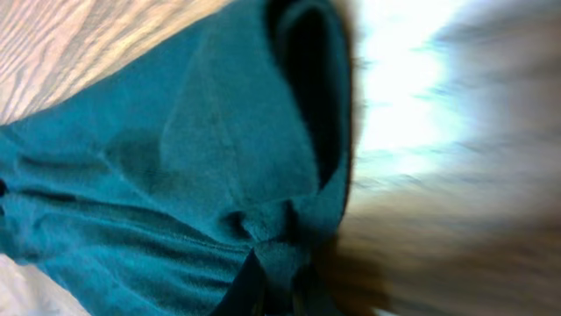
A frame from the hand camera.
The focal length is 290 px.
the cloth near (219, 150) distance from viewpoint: 9.2 cm
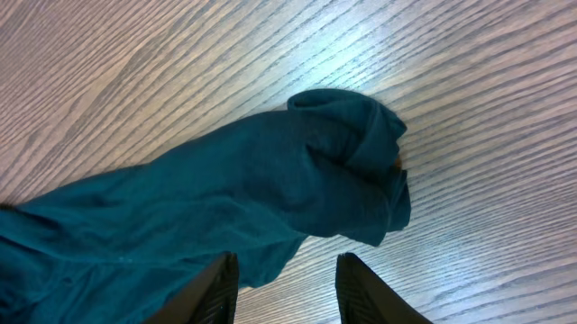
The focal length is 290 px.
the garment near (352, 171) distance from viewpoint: 21.2 cm
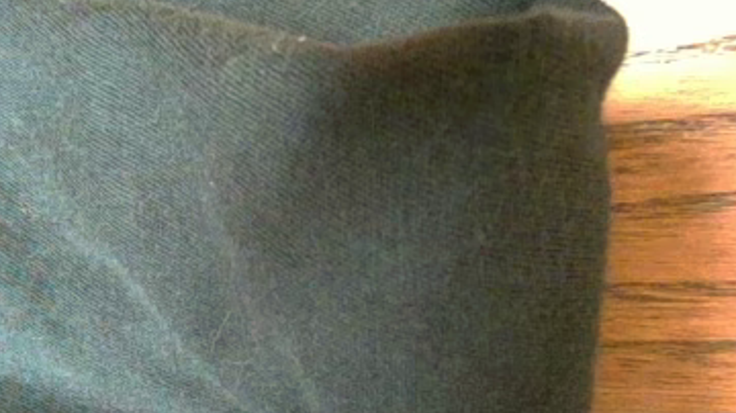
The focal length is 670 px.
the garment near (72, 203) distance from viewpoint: 9.7 cm
